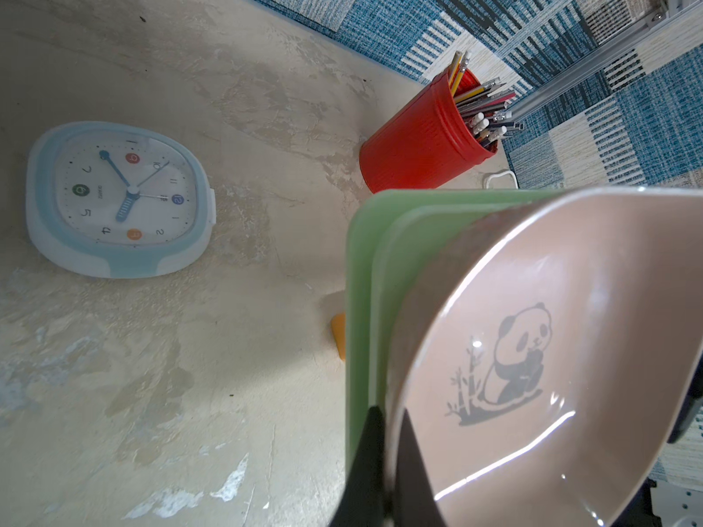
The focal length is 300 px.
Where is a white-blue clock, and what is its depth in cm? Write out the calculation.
Pixel: (119, 193)
Endpoints: (119, 277), (122, 125)
Span in the image = sqrt((122 - 119)**2 + (277 - 125)**2) = 152 px
Physical span ~ 9.9 cm
Distance = focal length * physical span / span in the image = 300 * 9.9 / 152 = 19.5 cm
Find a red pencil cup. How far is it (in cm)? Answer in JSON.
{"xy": [424, 147], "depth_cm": 34.4}
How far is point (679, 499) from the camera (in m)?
0.406
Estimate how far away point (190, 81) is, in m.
0.282
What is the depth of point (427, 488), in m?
0.063
